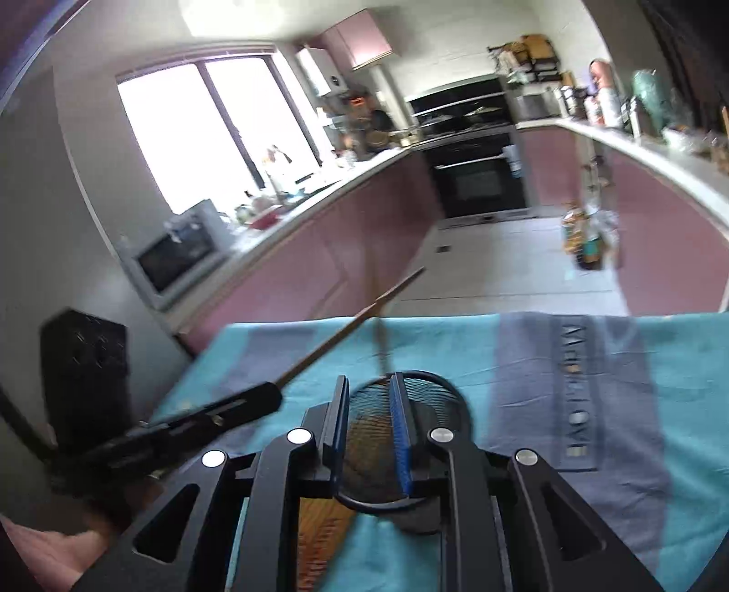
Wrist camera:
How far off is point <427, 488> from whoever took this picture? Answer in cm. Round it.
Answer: I'd estimate 7 cm.
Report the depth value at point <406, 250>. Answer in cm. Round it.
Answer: Looks like 187 cm.
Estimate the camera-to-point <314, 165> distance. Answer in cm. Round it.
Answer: It's 208 cm away.
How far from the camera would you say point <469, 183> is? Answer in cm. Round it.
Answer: The depth is 195 cm.
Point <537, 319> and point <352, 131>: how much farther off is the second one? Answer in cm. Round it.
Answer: Close to 188 cm.
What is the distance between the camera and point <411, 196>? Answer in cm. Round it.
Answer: Roughly 201 cm.
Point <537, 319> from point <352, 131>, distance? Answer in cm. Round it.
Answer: ~253 cm
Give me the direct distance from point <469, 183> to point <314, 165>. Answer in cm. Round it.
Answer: Best guess: 128 cm.
